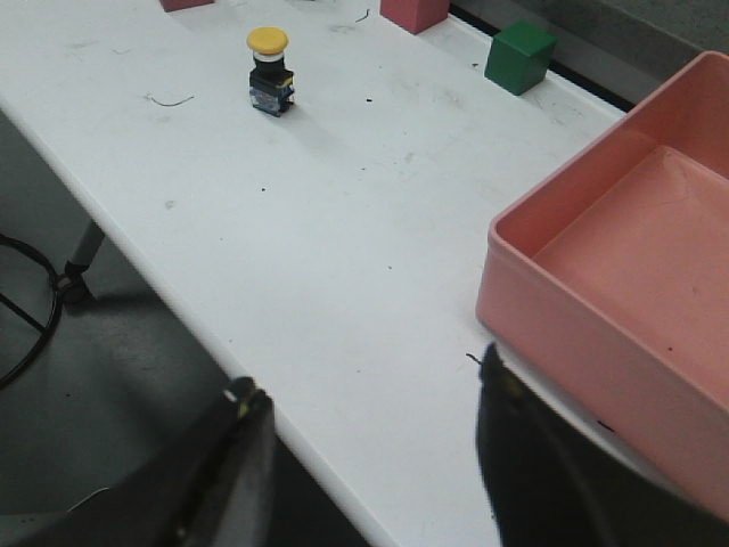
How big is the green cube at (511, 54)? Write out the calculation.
Physical size ~ 6.4 cm
Endpoints: (491, 46), (546, 69)
Size in the image = sqrt((546 - 491)**2 + (69 - 46)**2) = 60 px
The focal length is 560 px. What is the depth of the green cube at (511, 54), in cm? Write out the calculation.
Depth = focal length * physical size / size in the image = 560 * 6.4 / 60 = 59.7 cm
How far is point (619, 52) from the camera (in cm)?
56.2
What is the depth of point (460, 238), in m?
0.483
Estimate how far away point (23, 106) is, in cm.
55.1
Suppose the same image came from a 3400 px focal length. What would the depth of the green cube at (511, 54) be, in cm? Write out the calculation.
Depth = focal length * physical size / size in the image = 3400 * 6.4 / 60 = 362.7 cm
